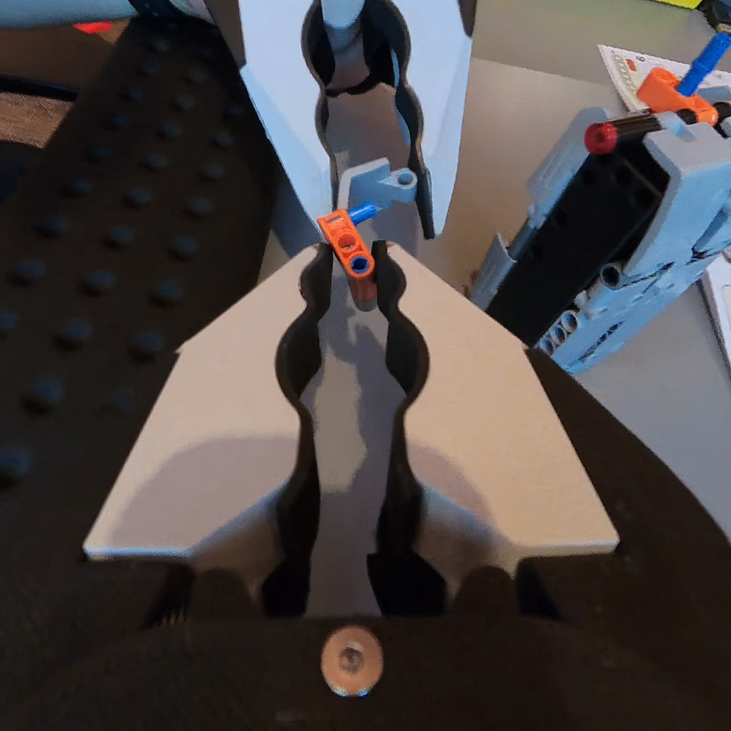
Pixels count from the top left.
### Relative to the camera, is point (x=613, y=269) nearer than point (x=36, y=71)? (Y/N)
Y

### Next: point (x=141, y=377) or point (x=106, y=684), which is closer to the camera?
Point (x=106, y=684)

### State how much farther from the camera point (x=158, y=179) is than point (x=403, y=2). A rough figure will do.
~5 cm

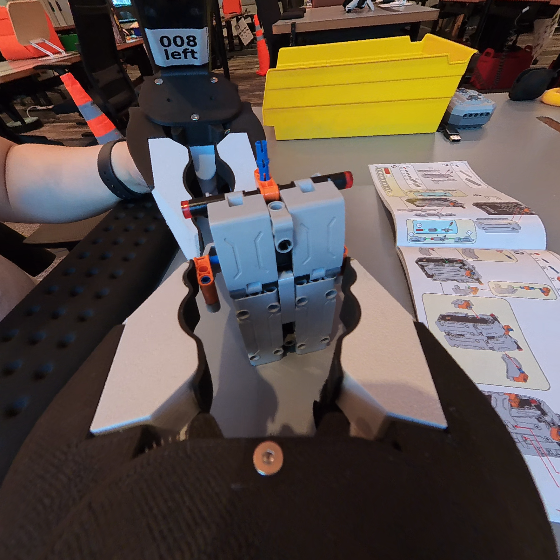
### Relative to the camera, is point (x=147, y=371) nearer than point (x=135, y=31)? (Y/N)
Y

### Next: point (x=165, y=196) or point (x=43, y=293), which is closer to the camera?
Point (x=165, y=196)

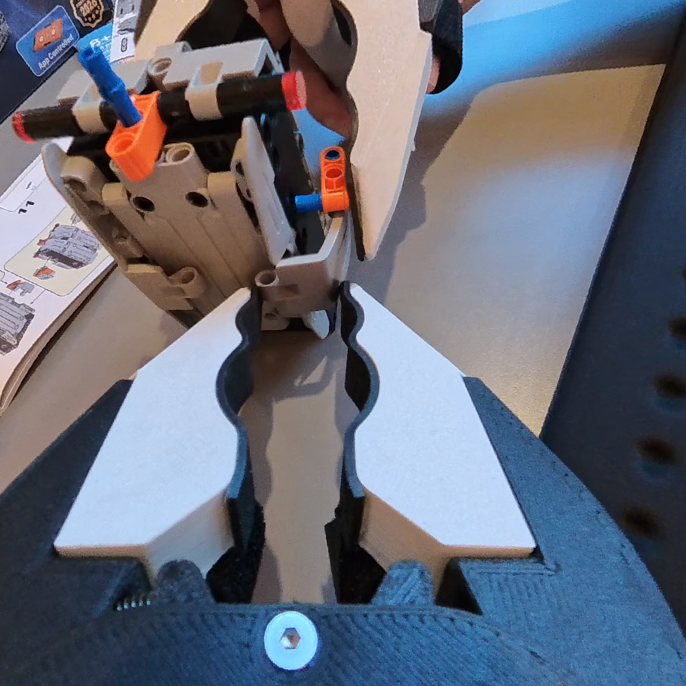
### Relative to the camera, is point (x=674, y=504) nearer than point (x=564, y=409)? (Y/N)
Y

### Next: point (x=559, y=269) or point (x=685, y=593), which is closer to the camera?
Point (x=685, y=593)

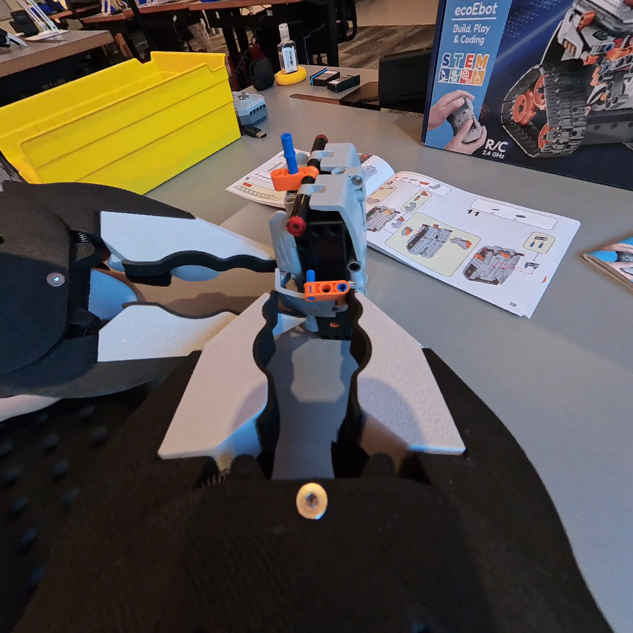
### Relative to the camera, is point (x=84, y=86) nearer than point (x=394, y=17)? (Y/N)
Y

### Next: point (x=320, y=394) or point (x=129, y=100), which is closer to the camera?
Point (x=320, y=394)

